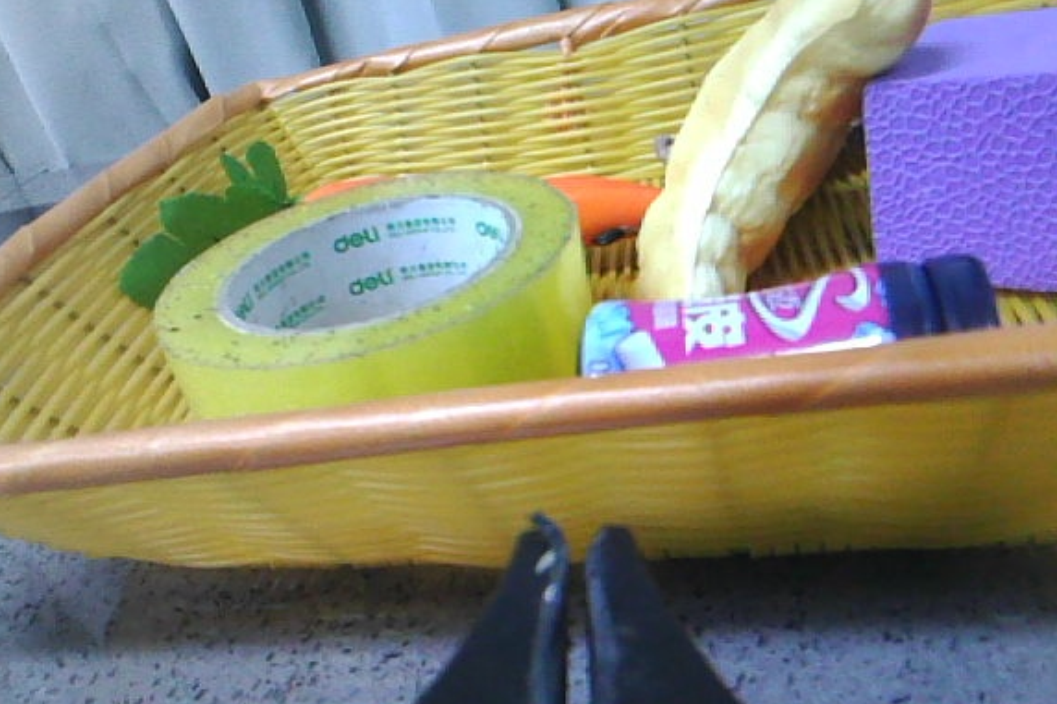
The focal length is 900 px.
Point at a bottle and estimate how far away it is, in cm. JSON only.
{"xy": [865, 305], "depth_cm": 17.3}
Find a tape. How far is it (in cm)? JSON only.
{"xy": [316, 309], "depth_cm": 27.6}
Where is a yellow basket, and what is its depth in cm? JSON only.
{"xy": [1006, 435], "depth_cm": 13.6}
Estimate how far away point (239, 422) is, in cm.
15.3
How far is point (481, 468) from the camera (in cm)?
15.5
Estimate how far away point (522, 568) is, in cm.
9.9
